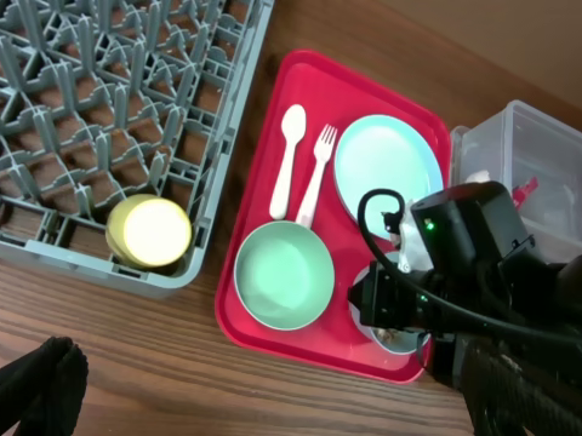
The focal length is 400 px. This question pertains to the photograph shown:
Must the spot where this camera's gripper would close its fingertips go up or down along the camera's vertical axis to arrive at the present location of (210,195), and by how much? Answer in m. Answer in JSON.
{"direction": "up", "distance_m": 0.055}

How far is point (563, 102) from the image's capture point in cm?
80.4

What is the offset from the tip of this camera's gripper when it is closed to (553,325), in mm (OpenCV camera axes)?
(168, 33, 153)

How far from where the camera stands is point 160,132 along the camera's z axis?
1.480 feet

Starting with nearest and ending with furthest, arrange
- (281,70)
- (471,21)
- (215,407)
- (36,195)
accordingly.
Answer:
(36,195), (215,407), (281,70), (471,21)

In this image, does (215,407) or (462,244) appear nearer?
(462,244)

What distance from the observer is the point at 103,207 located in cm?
40.3

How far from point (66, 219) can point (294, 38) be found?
394 millimetres

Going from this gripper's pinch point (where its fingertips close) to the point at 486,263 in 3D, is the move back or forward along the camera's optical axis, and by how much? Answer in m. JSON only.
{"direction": "forward", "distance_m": 0.192}

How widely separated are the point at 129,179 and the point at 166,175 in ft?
0.14

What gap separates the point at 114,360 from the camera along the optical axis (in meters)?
0.39

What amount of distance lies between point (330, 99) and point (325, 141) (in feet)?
0.23

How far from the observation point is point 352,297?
0.48 metres

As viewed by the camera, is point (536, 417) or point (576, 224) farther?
point (576, 224)

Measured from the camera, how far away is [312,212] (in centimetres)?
50.5

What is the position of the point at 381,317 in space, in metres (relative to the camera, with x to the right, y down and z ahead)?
(0.086, 0.095, 0.379)

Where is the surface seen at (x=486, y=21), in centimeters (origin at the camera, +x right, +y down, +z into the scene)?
(32.2, -32.5, 65.6)

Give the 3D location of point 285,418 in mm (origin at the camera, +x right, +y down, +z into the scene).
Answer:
(-6, 229, 447)

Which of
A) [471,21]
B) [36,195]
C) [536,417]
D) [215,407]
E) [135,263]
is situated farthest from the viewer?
[471,21]

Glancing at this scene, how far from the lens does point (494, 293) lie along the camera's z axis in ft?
0.94

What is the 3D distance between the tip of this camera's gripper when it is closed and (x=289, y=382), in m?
0.39

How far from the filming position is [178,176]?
0.44 m

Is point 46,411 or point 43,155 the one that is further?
point 43,155

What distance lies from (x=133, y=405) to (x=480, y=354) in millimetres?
392

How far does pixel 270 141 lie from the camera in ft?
1.67

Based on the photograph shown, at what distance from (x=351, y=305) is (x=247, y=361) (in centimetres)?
14.7

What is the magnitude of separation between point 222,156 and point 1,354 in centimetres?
27.6
